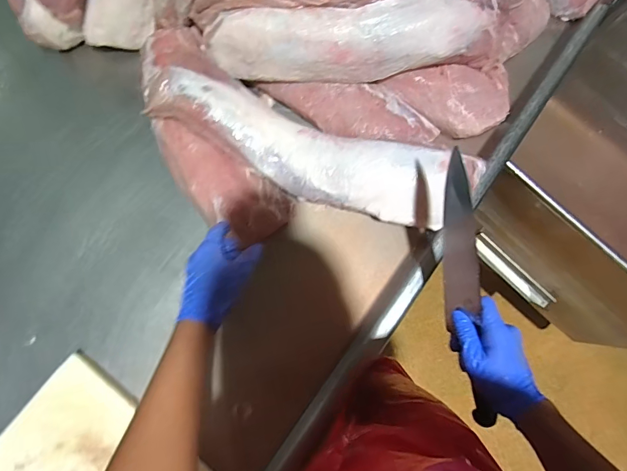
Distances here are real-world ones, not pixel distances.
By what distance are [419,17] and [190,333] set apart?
0.523m

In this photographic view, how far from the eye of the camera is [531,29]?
2.274ft

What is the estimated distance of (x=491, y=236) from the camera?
1102 mm

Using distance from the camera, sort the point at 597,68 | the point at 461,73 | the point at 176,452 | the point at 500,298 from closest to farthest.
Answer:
1. the point at 176,452
2. the point at 461,73
3. the point at 597,68
4. the point at 500,298

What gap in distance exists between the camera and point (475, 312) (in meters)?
0.501

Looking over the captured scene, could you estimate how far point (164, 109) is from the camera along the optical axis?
0.586m

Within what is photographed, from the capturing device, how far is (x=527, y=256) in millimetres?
1048

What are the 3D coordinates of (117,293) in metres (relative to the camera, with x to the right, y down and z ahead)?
(-0.304, 0.088, 0.621)

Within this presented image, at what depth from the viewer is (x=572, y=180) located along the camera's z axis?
1.437 m

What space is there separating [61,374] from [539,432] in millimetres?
611

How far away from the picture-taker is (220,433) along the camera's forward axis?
0.577 m

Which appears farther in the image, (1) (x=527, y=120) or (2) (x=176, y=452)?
(1) (x=527, y=120)

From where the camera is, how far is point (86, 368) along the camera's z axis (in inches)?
22.28

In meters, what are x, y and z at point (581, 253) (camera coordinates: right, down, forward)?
(0.566, 0.036, 0.840)

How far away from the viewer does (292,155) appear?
599 millimetres

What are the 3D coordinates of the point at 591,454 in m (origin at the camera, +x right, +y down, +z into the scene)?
(0.288, 0.226, 0.425)

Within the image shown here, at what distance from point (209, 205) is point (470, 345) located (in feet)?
1.320

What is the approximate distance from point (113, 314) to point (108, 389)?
0.110 metres

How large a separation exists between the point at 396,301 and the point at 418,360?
899 millimetres

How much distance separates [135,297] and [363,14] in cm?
55.0

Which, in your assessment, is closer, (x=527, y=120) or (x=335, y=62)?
(x=335, y=62)

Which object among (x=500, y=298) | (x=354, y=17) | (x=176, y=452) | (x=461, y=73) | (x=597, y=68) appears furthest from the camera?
(x=500, y=298)
